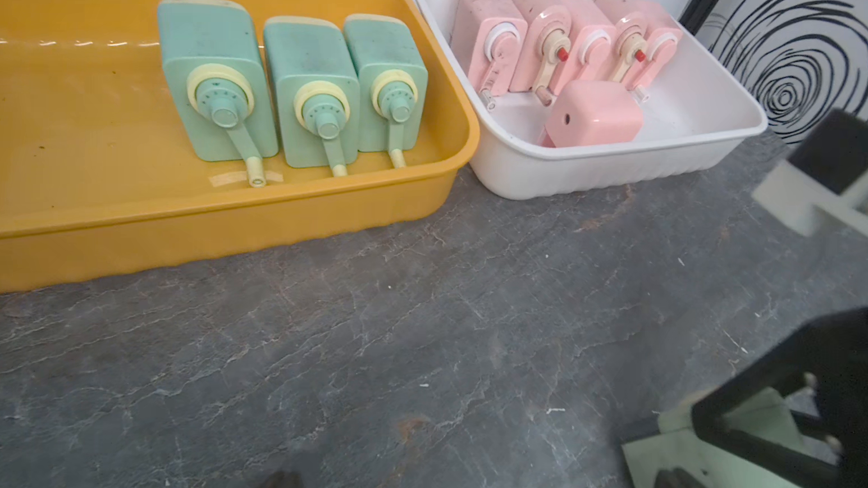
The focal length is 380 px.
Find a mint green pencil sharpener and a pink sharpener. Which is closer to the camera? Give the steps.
Mint green pencil sharpener: at (313, 76), depth ~ 24.3 cm
Pink sharpener: at (598, 115), depth ~ 31.2 cm
Compare the depths: 24.3 < 31.2
Closer: mint green pencil sharpener
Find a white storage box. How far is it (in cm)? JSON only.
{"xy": [702, 113], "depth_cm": 47.2}
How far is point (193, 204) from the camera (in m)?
0.188
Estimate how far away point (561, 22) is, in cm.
38.1
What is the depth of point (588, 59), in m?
0.409
